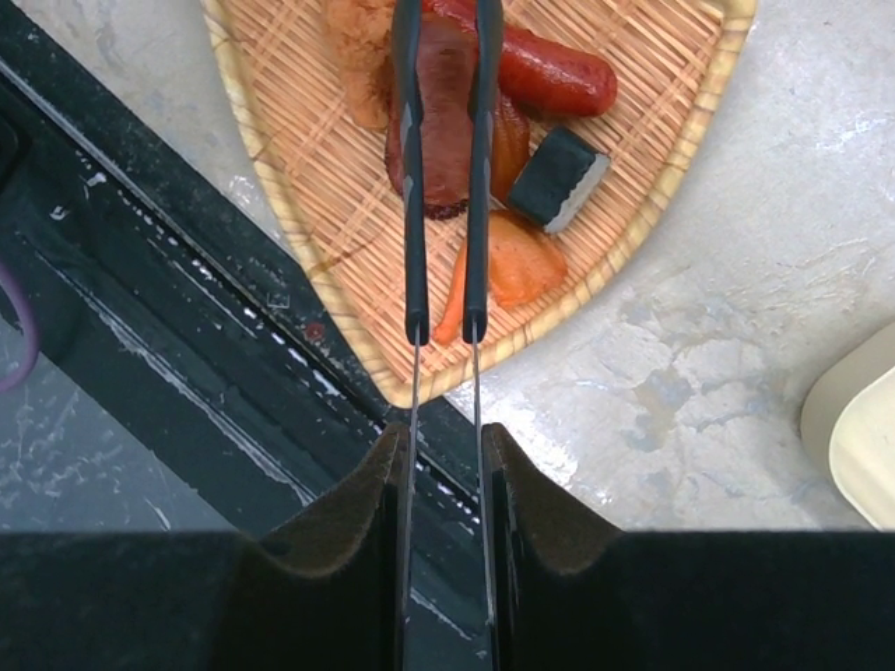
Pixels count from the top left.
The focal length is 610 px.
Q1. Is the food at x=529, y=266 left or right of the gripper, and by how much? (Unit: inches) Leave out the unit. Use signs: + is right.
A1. 1.4

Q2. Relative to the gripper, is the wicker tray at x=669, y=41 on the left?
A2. no

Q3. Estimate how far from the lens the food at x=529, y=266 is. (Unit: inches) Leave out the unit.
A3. 11.0

